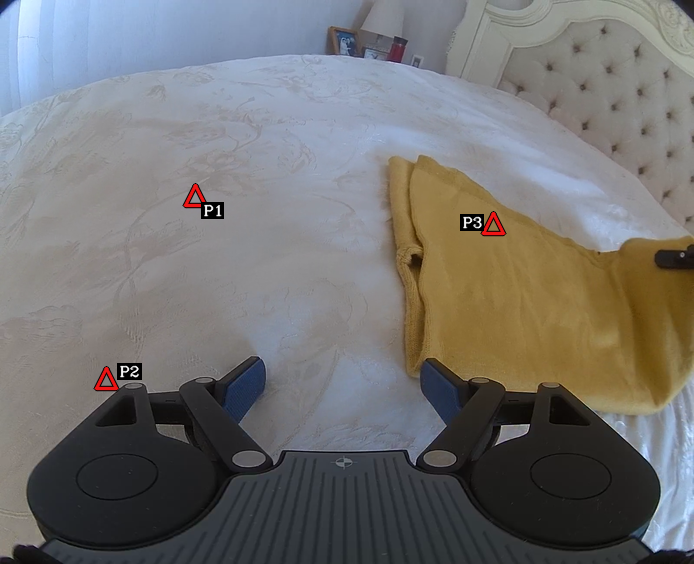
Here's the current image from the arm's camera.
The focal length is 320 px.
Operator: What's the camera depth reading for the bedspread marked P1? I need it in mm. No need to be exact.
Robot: The depth is 198 millimetres.
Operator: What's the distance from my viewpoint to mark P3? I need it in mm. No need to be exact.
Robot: It's about 265 millimetres away.
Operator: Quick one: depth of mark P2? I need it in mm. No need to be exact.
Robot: 108 millimetres, roughly.
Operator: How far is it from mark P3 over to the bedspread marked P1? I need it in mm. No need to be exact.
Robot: It's about 247 millimetres.
